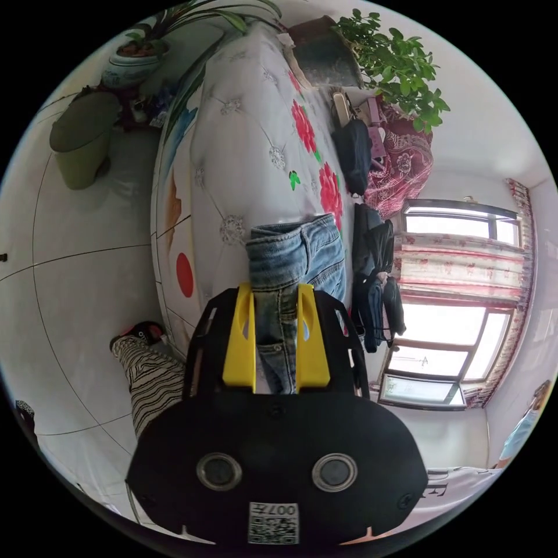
Euclidean the spot at pixel 419,322–the spot at pixel 389,334 (m) ... 1.66
distance from camera to the spot at pixel 419,322 (m) ... 1.59
direct distance the spot at pixel 235,375–the spot at pixel 396,364 (m) ... 2.69
the spot at pixel 396,364 depth (from camera) (m) ... 1.84
point-to-point distance the spot at pixel 413,277–the spot at pixel 258,156 (m) ... 1.80
the spot at pixel 407,339 rearward offset from the spot at pixel 258,156 (m) ... 1.58
the spot at pixel 389,334 vs the spot at pixel 413,277 farther ... spot at pixel 413,277
the spot at pixel 235,375 camera depth (m) ... 0.06
